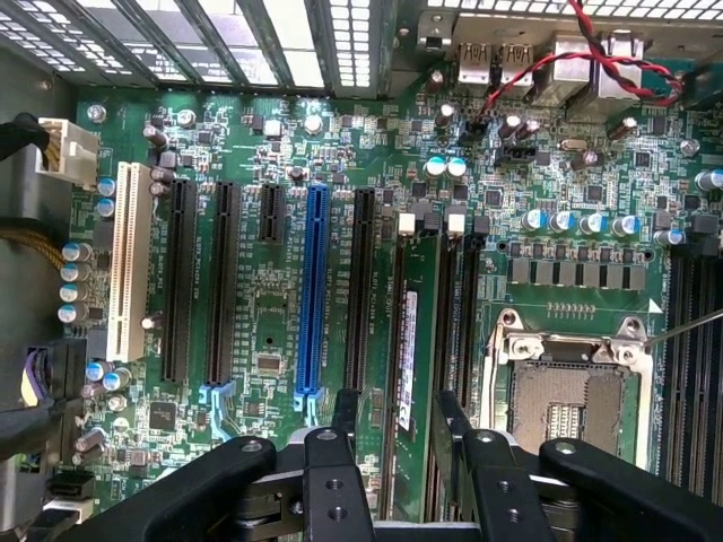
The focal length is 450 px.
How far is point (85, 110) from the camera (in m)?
0.203
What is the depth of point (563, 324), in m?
0.200
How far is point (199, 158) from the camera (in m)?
0.203
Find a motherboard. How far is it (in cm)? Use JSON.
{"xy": [282, 253], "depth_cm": 20.3}
